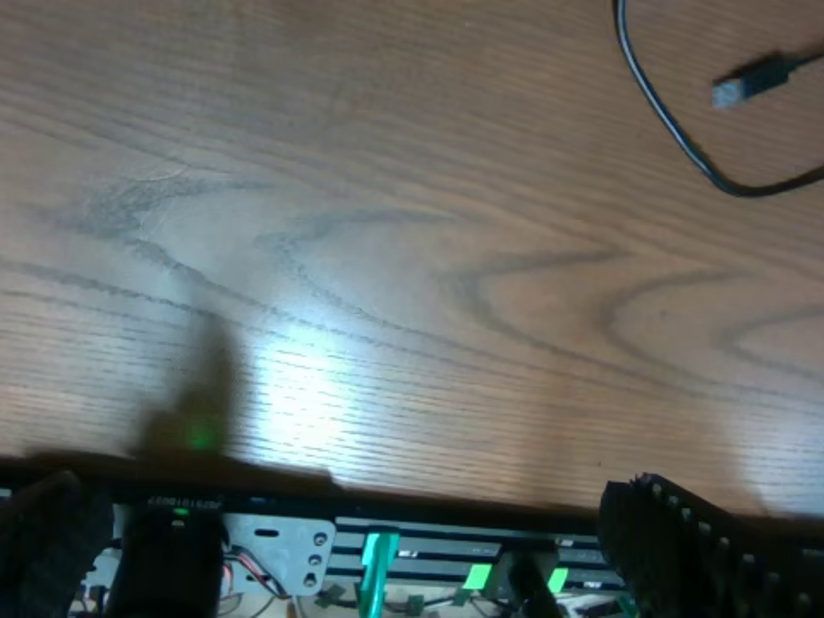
### Need the vertical delta between the gripper's pointing axis and the small plug in tool coordinates. Answer in centimetres.
To bring the jaws onto the small plug vertically in the wrist view, the gripper should travel 5.4 centimetres up.

### Question for the scene: gripper goes 50 centimetres ahead in its facing direction — is the small plug still beyond it?
no

### Is the small plug found on the right side of the jaws from the camera's view?
yes

